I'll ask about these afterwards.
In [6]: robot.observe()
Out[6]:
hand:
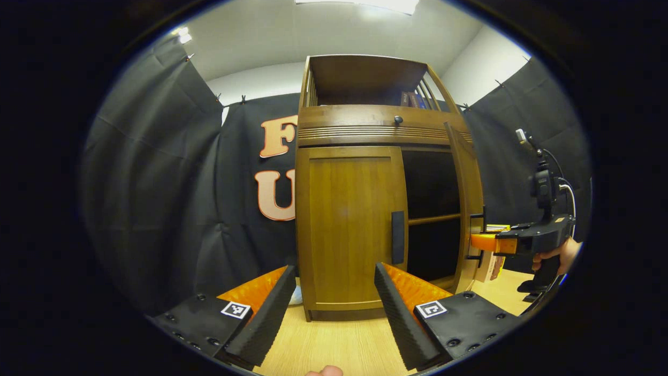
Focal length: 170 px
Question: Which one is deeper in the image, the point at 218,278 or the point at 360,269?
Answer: The point at 218,278.

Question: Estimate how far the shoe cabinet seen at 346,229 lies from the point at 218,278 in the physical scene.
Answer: Around 0.854 m.

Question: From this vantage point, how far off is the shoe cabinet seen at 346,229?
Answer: Around 0.396 m.

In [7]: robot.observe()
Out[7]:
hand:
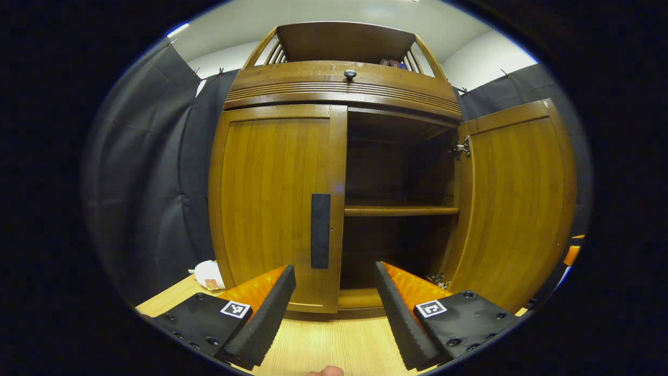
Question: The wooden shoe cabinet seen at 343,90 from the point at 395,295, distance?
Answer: Around 0.372 m.

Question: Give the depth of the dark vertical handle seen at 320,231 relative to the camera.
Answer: Around 0.269 m.

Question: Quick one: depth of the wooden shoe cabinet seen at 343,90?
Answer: Around 0.297 m.

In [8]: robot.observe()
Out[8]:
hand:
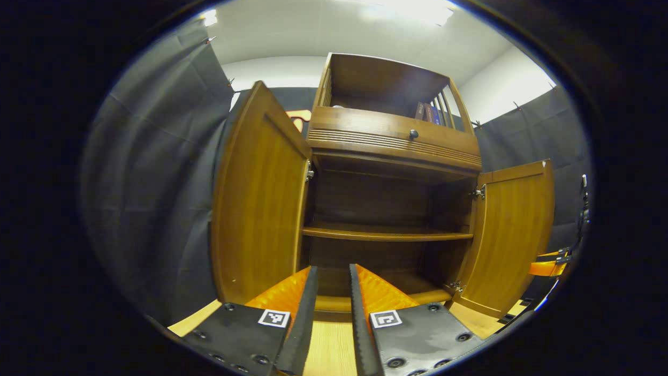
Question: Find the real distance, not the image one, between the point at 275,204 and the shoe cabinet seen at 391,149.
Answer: Around 0.328 m.

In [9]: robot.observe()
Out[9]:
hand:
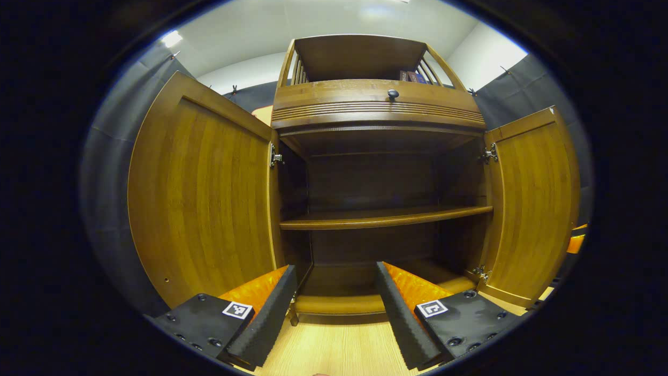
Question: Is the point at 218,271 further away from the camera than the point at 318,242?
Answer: No.

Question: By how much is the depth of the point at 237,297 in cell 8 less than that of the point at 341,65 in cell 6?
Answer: 0.476 m.

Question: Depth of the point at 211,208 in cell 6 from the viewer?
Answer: Around 0.787 m.

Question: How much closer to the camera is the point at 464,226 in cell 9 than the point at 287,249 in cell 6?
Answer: 0.463 m.

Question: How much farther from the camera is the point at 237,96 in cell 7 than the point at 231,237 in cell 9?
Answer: 0.085 m.

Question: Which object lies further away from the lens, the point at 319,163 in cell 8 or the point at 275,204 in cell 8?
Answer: The point at 319,163 in cell 8.

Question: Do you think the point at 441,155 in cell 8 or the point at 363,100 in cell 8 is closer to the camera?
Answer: The point at 441,155 in cell 8.

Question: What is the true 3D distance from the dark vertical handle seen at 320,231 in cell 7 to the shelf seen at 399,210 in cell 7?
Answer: Around 0.156 m.

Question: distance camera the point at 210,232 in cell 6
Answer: Around 0.738 m.

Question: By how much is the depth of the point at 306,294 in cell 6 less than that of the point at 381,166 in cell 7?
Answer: 0.273 m.

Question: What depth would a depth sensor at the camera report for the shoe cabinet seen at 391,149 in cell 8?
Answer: Around 0.422 m.

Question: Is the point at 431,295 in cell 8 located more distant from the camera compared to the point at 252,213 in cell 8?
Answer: Yes.

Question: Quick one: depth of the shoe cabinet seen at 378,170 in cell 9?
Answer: Around 0.654 m.

